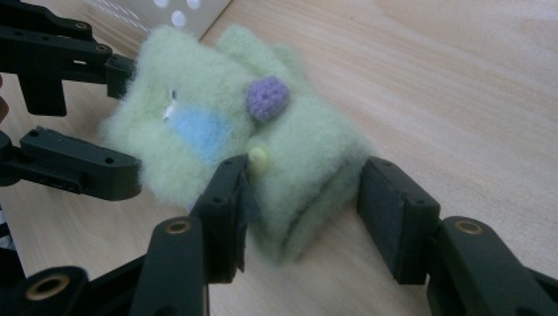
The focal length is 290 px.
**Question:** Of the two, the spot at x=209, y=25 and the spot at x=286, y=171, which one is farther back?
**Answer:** The spot at x=209, y=25

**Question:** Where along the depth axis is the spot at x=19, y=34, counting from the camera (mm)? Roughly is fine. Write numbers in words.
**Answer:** One hundred thirty-eight millimetres

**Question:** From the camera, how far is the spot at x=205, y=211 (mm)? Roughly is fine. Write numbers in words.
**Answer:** Sixty-seven millimetres

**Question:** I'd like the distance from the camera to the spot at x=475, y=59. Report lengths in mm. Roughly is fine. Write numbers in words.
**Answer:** One hundred nineteen millimetres

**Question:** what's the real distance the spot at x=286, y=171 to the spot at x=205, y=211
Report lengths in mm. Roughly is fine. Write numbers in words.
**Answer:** Twenty-eight millimetres

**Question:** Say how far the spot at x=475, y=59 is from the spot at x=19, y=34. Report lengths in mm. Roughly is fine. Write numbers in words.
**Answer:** Two hundred ten millimetres

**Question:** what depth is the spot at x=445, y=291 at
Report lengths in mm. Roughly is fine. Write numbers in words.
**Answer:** Sixty-five millimetres

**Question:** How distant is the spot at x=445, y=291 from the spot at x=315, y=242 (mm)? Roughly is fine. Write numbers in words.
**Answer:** Fifty-nine millimetres

